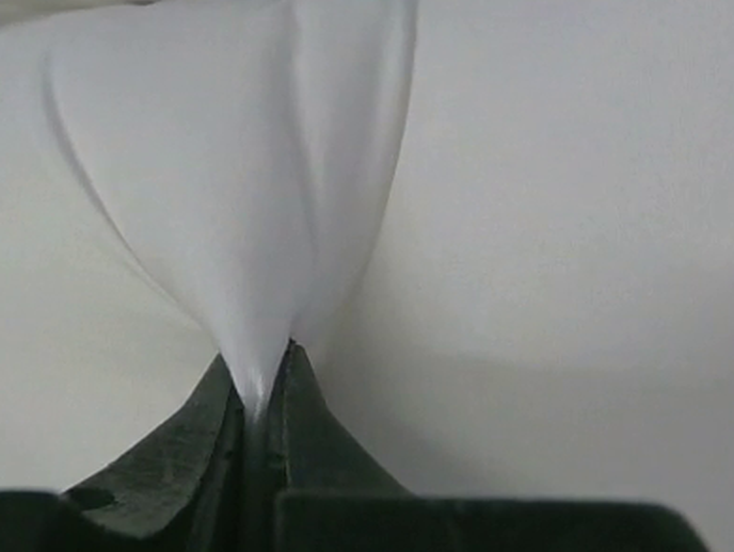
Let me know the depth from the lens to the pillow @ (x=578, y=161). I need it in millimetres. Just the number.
170
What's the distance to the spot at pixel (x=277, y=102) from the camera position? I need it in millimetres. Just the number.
172
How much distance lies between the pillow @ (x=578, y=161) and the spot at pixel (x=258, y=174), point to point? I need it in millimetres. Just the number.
71
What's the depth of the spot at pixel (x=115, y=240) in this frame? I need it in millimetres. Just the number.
169
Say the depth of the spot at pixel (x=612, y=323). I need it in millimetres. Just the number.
164
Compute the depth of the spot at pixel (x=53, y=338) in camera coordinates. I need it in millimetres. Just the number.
174
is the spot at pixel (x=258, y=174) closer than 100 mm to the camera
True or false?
False
